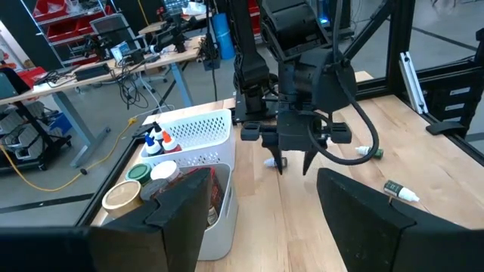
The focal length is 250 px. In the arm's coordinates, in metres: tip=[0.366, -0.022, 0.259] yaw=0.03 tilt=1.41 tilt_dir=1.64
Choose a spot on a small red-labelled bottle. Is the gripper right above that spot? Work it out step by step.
Small red-labelled bottle: pixel (172, 147)
Going straight down, the gripper lands: below the picture
Offset right in the picture ≈ -0.195 m
Offset up in the picture ≈ 0.336 m
Picture right, in the arm's axes = (cos(yaw), sin(yaw)) = (cos(0.03), sin(0.03)) = (1.000, 0.030)
Picture up, in the arm's axes = (-sin(yaw), cos(yaw)) = (-0.030, 1.000)
Move = offset right × picture right + offset up × picture up = -0.195 × (1.000, 0.030) + 0.336 × (-0.030, 1.000) = (-0.205, 0.330) m
Goal = tip + move = (0.366, -0.022) + (-0.205, 0.330) = (0.161, 0.308) m
Distance to move = √((-0.205)² + 0.330²) = 0.388 m
Lined up (within 0.02 m)? 0.388 ≥ 0.02, so no
